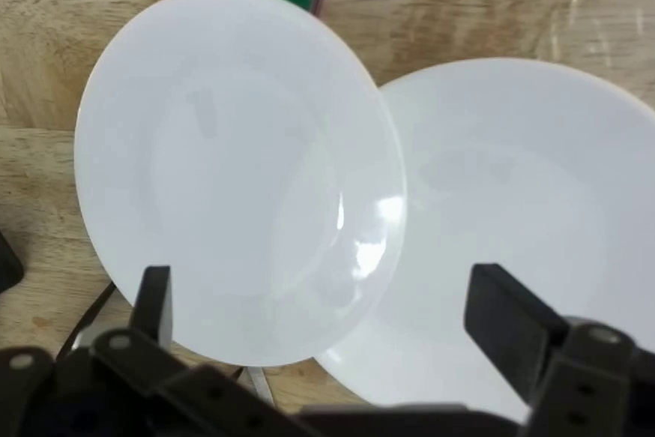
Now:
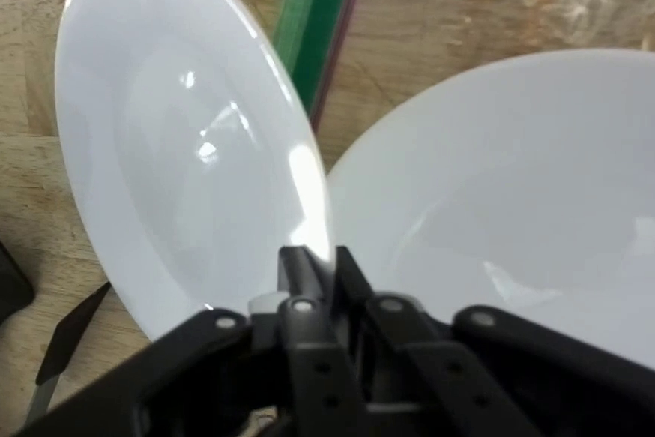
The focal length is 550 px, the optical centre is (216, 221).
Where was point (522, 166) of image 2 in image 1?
[456, 152]
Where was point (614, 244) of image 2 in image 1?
[519, 206]
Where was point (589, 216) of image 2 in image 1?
[502, 187]
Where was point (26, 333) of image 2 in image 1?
[16, 308]
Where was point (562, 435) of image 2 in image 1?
on the gripper
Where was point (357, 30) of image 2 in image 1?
hidden
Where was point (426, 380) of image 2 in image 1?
on the gripper
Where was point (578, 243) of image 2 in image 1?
[494, 206]
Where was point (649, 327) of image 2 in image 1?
[541, 264]
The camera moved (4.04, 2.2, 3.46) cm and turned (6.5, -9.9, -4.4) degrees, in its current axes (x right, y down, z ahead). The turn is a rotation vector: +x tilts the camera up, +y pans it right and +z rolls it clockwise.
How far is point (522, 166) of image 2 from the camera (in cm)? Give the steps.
In image 1: (456, 152)
Lens distortion: small
Without the rotation = (456, 152) rotated by (-6.5, 9.9, 4.4) degrees = (580, 235)
Parallax in y = 235 - 166 = 69 px
Pixels from centre = 235 - 221 = 14 px
Depth = (focal length * move down - pixels from centre * move ahead) / parallax = (550 * 2.2 - 14 * 3.46) / 69 = (1210 - 48.44) / 69 = 1161.56 / 69 = 16.8 cm
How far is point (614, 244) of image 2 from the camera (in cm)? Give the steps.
In image 1: (519, 206)
Lens distortion: small
Without the rotation = (519, 206) rotated by (-6.5, 9.9, 4.4) degrees = (658, 301)
Parallax in y = 301 - 244 = 57 px
Pixels from centre = 301 - 221 = 80 px
Depth = (focal length * move down - pixels from centre * move ahead) / parallax = (550 * 2.2 - 80 * 3.46) / 57 = (1210 - 276.8) / 57 = 933.2 / 57 = 16.4 cm
